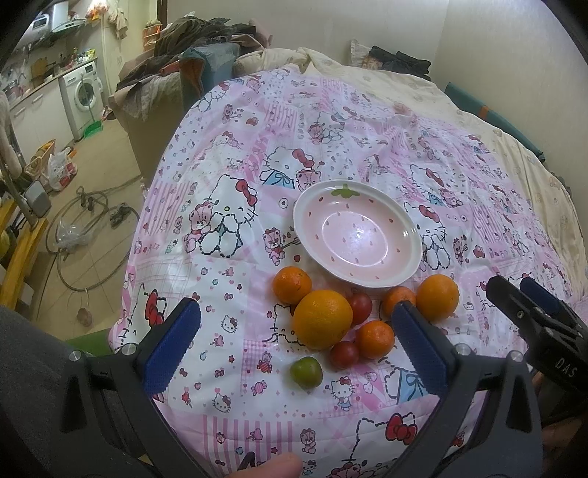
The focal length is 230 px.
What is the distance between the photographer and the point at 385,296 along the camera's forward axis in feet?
0.84

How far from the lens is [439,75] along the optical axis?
1.09 m

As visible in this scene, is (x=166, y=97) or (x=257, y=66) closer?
(x=166, y=97)

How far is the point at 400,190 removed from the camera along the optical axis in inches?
15.72

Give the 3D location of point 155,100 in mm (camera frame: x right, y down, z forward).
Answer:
(-460, -445, 542)

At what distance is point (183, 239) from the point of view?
27.0 centimetres

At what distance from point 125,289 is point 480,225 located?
0.66m

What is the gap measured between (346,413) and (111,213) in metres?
1.26

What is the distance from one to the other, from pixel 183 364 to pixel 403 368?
0.23 metres

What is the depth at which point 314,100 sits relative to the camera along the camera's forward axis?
22.32 inches

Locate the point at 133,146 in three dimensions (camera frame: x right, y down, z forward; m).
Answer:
(-0.666, -0.368, 0.703)

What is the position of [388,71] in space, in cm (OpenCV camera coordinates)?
(57.8, -102.3, 104.6)

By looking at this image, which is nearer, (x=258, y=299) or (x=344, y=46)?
(x=258, y=299)

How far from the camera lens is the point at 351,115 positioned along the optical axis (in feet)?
1.98

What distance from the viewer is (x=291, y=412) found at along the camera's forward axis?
16.3 cm

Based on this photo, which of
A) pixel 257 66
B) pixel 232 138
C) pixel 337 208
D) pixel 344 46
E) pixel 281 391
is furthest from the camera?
pixel 344 46

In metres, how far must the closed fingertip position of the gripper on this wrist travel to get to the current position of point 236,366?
0.12

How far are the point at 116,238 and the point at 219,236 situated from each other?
0.91 m

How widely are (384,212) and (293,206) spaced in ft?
0.51

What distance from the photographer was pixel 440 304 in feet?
0.75

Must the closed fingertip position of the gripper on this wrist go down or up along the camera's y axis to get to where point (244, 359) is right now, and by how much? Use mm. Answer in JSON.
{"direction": "down", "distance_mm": 83}

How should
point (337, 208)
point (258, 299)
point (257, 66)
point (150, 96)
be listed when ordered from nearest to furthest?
point (258, 299) → point (337, 208) → point (150, 96) → point (257, 66)

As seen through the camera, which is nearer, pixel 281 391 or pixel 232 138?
pixel 281 391

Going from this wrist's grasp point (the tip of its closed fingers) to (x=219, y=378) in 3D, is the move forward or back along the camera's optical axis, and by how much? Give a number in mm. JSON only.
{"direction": "forward", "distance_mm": 41}

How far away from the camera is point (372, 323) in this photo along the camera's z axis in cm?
21.9

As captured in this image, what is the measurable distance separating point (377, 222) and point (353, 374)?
9.49 inches

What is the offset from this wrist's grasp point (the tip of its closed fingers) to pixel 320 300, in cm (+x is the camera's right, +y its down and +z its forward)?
(2.4, 2.7, 8.0)
